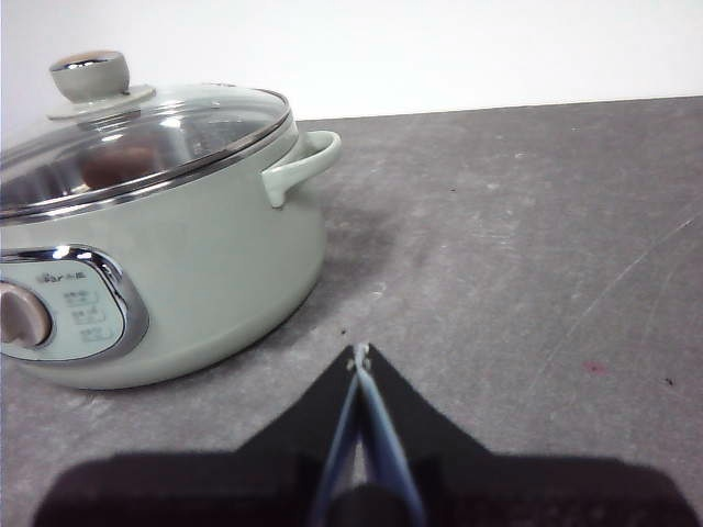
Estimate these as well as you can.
**Based on this photo, what's the distance between point column 352, row 367 and point column 629, row 161? Measure in inches. Leave out the unit.**
19.9

**please estimate depth for point column 17, row 462
Measure in inches. Leave out the unit.**
11.5

**Determine the distance from point column 196, row 233 to point column 310, row 418. Measure in inches. Leave out the unit.**
8.3

**Need the closer of point column 310, row 418 and point column 339, row 223 to the camera.**
point column 310, row 418

**camera to point column 196, row 233 distance pls
Measure in inches. Leave out the unit.**
10.9

**how far is point column 17, row 462 from point column 339, row 223 in real life
Measure in inches. Leave out the unit.**
12.6

**Say which is more distant from the camera: point column 352, row 367 or point column 542, row 115.**
point column 542, row 115

